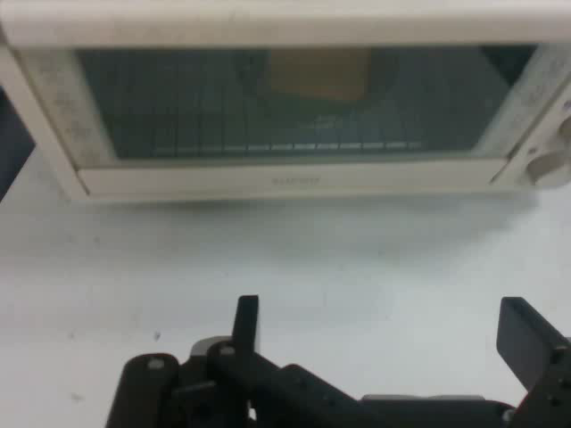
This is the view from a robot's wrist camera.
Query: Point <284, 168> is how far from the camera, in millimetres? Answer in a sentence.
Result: Looking through the camera, point <284, 168> is about 496 mm away.
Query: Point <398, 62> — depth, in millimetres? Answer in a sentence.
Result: From the lens, point <398, 62> is about 396 mm away.
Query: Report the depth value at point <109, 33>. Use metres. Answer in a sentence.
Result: Measured from the camera, point <109, 33> is 0.276 m away.
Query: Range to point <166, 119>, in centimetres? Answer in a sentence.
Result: The camera sees point <166, 119> at a depth of 43.7 cm.
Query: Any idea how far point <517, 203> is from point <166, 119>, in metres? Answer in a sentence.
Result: A string stretched from point <517, 203> to point <166, 119> would measure 0.371 m.
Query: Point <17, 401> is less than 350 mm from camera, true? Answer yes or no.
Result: no
